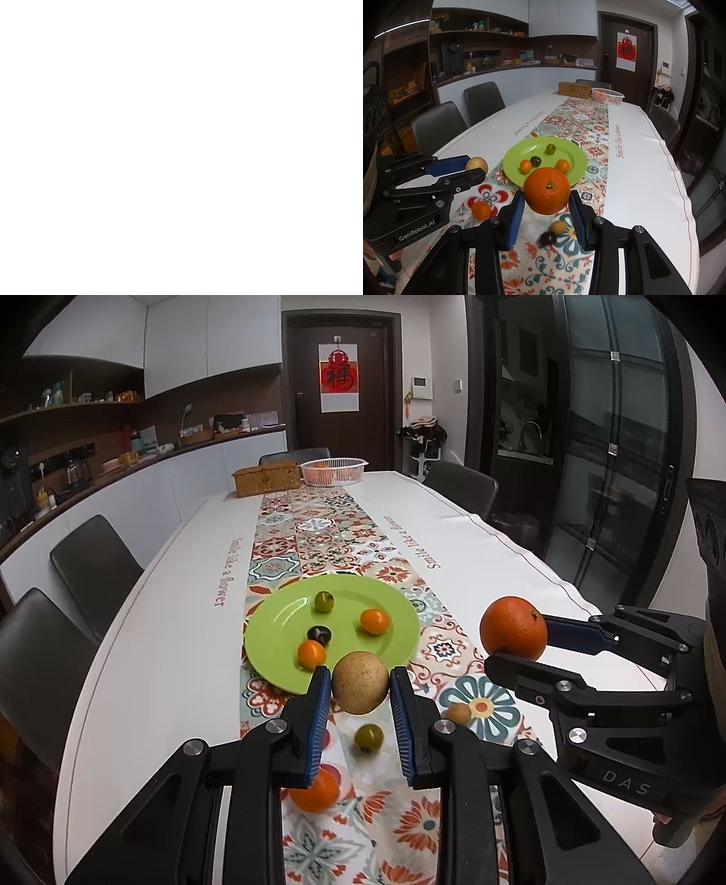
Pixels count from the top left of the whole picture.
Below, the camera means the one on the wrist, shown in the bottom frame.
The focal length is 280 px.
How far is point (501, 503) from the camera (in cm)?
201.7
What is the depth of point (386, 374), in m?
1.827
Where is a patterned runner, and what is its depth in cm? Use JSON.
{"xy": [318, 536], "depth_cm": 60.5}
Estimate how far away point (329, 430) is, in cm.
206.1
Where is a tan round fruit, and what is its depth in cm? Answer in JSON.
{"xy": [360, 688], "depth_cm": 11.1}
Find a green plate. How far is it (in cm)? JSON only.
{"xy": [273, 645], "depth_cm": 32.8}
